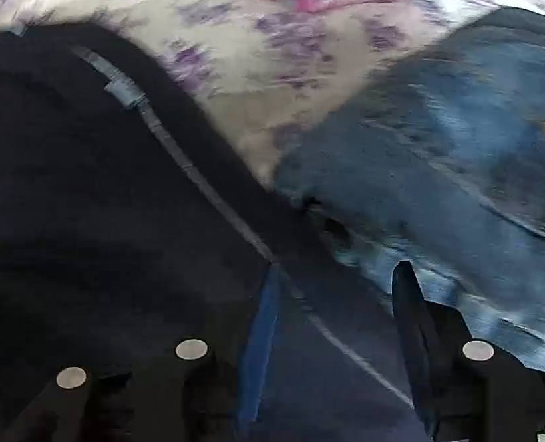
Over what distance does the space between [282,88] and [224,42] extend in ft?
0.192

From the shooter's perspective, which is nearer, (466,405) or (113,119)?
(466,405)

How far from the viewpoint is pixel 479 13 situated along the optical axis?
387 mm

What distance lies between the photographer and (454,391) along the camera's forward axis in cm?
6.9

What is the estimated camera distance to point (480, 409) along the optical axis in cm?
6.3

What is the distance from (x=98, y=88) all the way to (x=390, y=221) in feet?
0.585

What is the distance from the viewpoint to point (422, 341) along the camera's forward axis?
0.274ft

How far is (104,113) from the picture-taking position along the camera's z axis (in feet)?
0.676

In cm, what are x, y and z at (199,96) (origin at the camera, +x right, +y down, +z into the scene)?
(-5.0, -8.1, 26.1)

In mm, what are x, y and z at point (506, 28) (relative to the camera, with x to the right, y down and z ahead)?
(106, -87, 150)

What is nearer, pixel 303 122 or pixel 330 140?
pixel 330 140

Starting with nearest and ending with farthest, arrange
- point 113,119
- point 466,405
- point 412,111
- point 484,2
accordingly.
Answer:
1. point 466,405
2. point 412,111
3. point 113,119
4. point 484,2

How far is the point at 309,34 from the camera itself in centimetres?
30.9

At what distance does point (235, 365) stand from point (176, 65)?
23.9 centimetres

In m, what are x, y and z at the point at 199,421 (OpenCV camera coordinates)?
(-0.015, 0.038, 0.070)

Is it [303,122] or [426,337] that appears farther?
[303,122]

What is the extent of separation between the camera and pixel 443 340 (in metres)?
0.083

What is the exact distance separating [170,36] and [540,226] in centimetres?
27.9

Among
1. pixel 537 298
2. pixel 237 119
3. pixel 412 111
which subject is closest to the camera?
pixel 537 298

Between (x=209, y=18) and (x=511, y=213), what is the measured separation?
0.920 ft

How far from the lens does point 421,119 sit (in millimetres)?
130

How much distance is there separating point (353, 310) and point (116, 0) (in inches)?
12.85

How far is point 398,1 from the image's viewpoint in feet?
1.206
